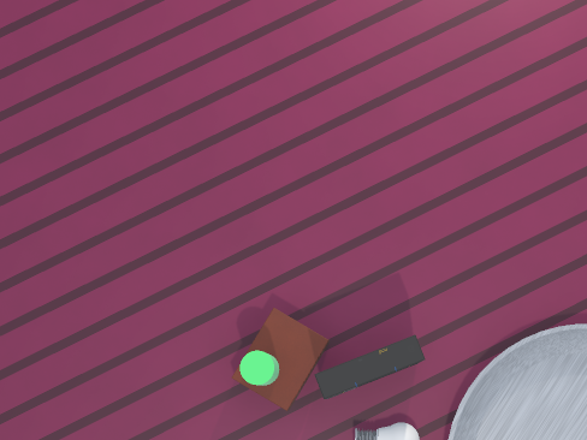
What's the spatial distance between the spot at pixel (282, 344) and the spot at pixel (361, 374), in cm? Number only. 10.6
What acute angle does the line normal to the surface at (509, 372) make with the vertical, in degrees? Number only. 28
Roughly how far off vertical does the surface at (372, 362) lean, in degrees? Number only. 90
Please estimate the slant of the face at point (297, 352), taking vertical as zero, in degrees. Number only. 90
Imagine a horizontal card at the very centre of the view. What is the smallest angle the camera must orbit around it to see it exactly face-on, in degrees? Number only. 9
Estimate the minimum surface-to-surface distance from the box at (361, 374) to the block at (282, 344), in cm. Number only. 0.7
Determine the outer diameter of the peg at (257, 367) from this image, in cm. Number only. 2.4
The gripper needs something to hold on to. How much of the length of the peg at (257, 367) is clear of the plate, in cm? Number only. 5.1
